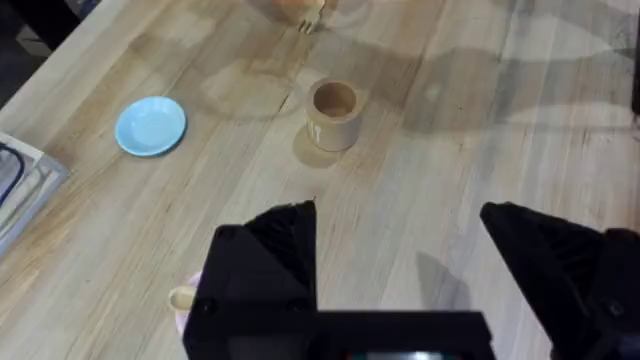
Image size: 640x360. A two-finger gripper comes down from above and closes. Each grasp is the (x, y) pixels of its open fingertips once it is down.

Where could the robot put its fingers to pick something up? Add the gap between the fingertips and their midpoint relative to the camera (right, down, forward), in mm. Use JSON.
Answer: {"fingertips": [[297, 116], [371, 118]], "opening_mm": 80, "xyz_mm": [19, -72, 392]}

